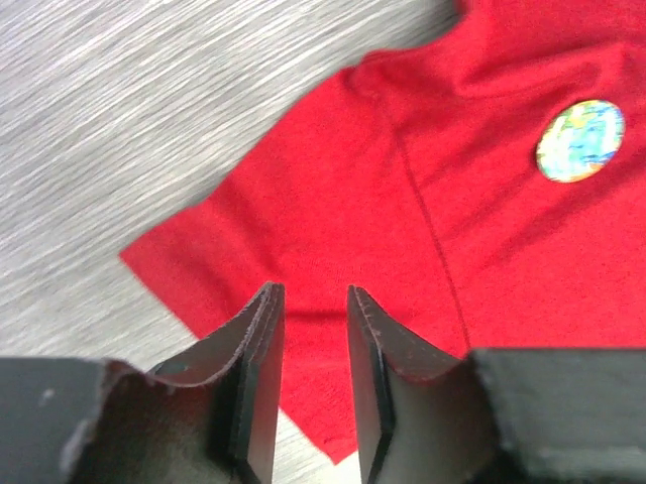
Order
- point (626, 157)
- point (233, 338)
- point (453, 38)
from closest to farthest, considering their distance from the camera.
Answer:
point (233, 338), point (453, 38), point (626, 157)

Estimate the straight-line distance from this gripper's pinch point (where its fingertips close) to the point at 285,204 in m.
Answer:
0.08

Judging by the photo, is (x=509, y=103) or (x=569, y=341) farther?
(x=569, y=341)

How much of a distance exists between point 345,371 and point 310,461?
6.9cm

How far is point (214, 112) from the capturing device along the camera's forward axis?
20.2 cm

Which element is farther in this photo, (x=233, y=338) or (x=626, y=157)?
(x=626, y=157)

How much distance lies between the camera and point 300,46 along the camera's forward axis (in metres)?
0.20

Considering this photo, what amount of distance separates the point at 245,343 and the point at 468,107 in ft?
0.57

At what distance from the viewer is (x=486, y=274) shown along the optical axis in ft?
0.74

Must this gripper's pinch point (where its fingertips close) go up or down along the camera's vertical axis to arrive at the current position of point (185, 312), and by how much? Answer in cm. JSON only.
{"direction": "down", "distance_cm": 2.0}

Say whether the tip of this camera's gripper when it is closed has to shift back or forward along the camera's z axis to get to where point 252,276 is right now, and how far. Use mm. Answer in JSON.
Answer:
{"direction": "forward", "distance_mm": 72}

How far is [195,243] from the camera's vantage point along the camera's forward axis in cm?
21.5

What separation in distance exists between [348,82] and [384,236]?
8.2 centimetres

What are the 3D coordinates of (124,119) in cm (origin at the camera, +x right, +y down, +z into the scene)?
(-10.2, -6.4, 20.1)

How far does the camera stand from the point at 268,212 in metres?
0.21

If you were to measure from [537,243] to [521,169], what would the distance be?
0.143 ft

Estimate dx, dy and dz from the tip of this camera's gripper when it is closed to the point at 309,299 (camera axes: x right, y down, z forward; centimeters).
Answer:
(-0.5, 1.4, 7.7)

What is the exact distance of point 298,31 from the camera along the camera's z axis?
195mm

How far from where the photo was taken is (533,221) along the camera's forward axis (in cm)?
22.0

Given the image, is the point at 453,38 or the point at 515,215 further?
the point at 515,215

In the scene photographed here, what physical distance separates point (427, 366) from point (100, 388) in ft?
0.18

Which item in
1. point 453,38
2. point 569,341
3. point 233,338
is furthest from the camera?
point 569,341

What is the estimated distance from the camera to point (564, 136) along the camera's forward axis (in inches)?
8.10

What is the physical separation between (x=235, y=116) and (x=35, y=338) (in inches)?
6.80

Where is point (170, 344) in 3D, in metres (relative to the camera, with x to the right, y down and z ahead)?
(-0.090, 0.059, 0.231)

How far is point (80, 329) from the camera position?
0.744 feet

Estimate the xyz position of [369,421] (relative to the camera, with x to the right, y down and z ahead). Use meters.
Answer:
(0.009, 0.035, 0.078)
